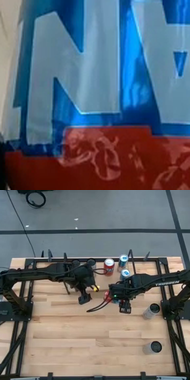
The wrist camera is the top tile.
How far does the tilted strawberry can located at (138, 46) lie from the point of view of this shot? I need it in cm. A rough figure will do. 8cm
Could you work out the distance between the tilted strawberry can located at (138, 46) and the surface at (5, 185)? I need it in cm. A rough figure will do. 4cm
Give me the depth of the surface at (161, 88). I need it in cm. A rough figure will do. 8cm
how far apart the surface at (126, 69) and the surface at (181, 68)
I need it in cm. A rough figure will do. 1cm
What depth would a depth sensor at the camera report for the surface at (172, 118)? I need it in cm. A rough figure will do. 8cm
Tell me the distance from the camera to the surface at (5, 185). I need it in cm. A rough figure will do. 10cm
